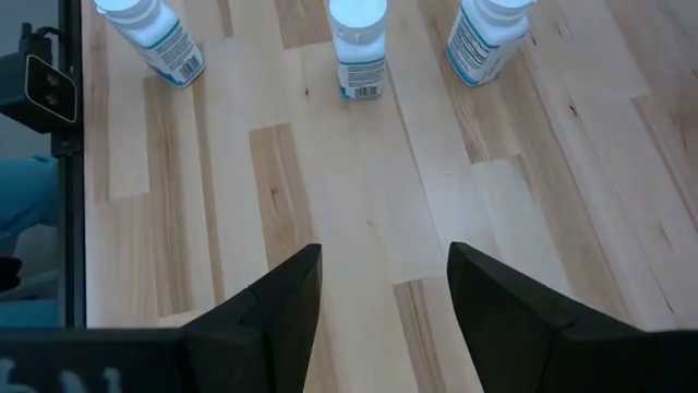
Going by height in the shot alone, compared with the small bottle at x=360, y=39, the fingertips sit lower.
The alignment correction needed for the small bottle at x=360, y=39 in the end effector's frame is 0.6 centimeters to the left and 7.3 centimeters up.
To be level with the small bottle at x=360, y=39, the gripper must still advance 17.0 centimeters.
